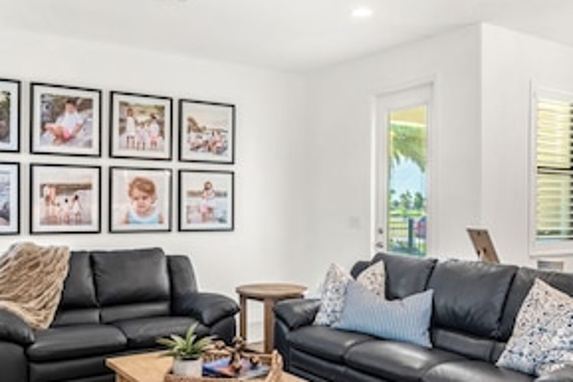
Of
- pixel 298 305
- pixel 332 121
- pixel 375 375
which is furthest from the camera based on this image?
pixel 332 121

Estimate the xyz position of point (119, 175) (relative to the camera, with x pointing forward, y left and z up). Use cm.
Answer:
(547, 147, 14)

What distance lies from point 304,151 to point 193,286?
239cm

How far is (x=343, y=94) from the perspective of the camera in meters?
6.18

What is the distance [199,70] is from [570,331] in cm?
414

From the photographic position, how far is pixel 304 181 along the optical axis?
6644mm

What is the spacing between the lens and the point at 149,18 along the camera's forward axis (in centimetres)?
471

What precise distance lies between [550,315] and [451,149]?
87.1 inches

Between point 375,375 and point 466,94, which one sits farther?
point 466,94

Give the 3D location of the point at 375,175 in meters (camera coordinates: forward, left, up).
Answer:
(5.83, -0.83, 0.14)

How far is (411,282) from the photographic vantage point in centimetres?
391

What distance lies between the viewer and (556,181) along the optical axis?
17.8 ft

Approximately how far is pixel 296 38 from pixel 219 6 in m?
1.01

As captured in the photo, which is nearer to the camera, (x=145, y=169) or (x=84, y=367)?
(x=84, y=367)

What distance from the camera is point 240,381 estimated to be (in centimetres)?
257

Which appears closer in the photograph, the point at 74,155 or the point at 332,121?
the point at 74,155

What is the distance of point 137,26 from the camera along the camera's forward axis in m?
4.91

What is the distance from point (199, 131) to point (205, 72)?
0.58 m

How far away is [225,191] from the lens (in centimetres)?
610

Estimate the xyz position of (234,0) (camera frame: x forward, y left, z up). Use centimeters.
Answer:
(431, 36, 130)

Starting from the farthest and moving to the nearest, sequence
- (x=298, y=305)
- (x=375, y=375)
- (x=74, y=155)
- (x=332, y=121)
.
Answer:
(x=332, y=121) > (x=74, y=155) > (x=298, y=305) > (x=375, y=375)

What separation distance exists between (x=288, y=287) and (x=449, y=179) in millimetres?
1565

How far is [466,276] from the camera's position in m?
3.65
